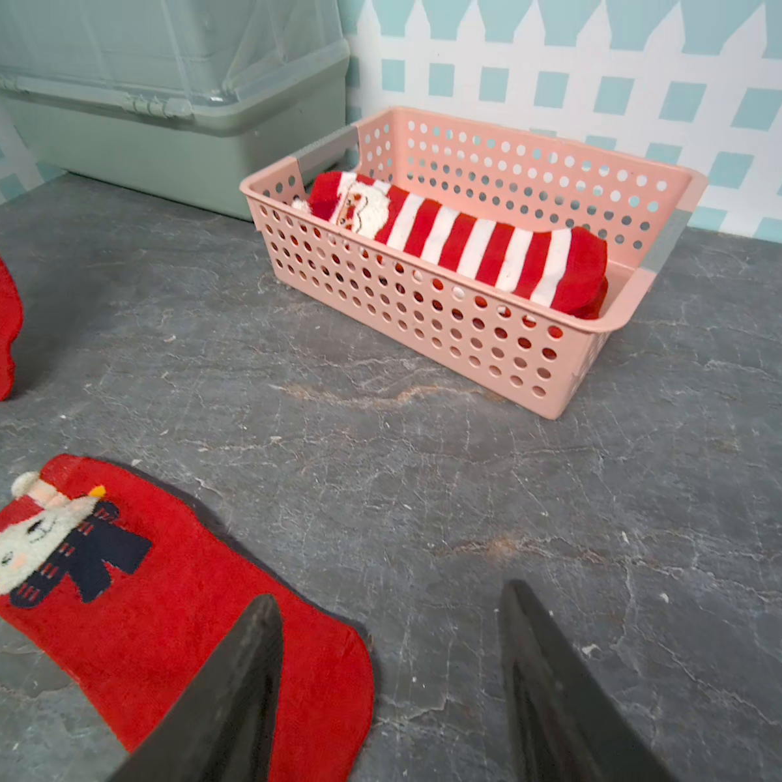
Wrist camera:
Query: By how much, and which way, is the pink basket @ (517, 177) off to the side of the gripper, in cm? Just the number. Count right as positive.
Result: +12.5
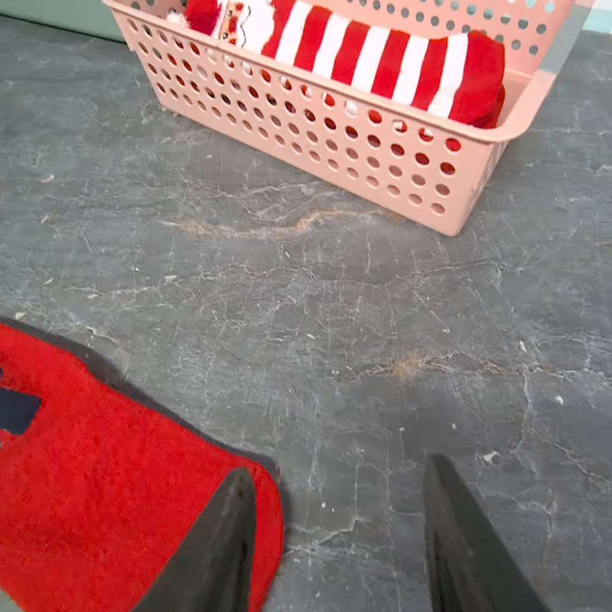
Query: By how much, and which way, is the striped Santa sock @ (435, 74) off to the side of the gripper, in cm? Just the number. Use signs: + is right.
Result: +7.2
